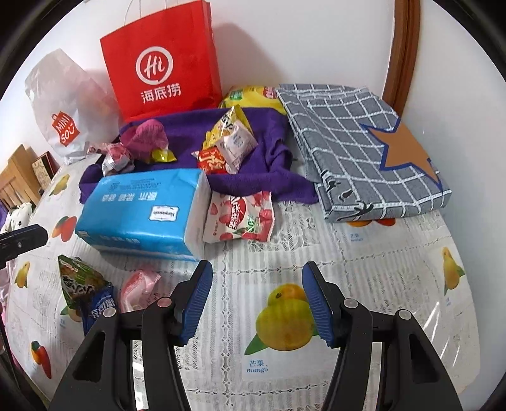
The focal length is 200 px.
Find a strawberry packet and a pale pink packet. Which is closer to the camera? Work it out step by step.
Strawberry packet: pixel (240, 218), depth: about 19.5 cm
Pale pink packet: pixel (139, 285), depth: about 14.4 cm
Comparison: 14.4 < 19.5
Closer: pale pink packet
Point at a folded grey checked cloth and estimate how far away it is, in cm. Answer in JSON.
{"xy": [364, 142], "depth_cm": 28.4}
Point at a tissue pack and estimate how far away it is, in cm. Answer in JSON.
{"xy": [142, 212], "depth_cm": 15.7}
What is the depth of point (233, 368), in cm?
12.5
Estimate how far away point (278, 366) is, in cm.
12.6
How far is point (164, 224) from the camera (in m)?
0.151
